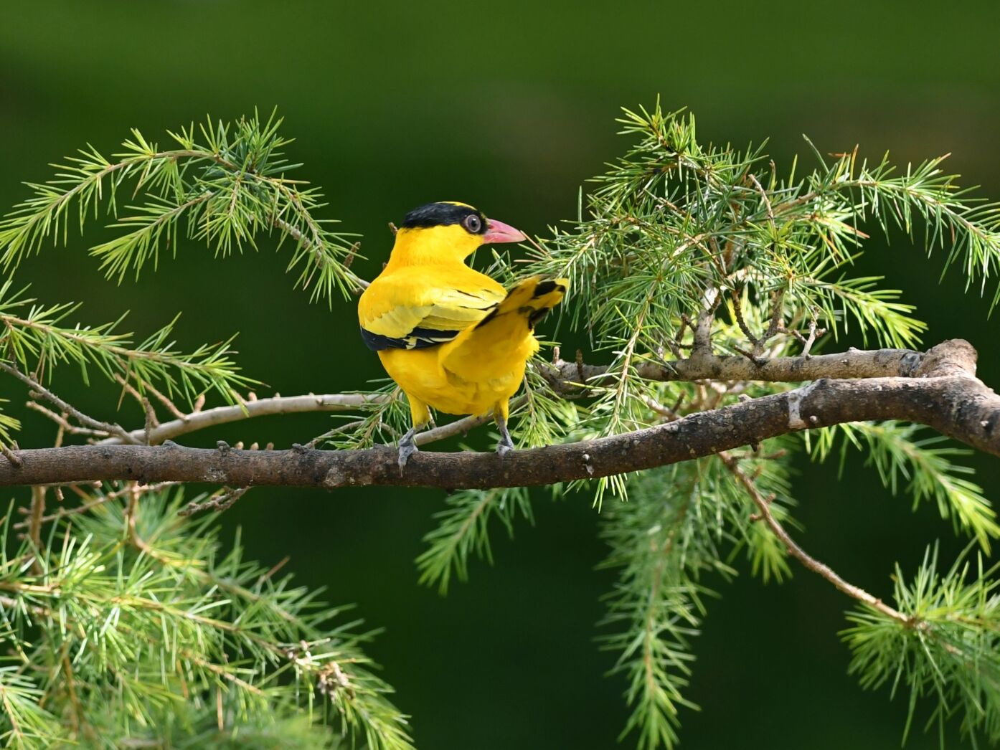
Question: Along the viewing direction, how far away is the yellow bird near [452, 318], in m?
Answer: 0.864 metres

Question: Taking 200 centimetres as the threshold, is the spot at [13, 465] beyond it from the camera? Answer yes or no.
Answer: no

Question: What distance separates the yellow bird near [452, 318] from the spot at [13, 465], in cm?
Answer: 22.3 centimetres

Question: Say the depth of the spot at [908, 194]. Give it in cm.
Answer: 80.9 centimetres

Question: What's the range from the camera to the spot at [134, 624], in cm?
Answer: 88.9 centimetres

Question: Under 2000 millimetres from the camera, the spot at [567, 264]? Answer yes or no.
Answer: yes

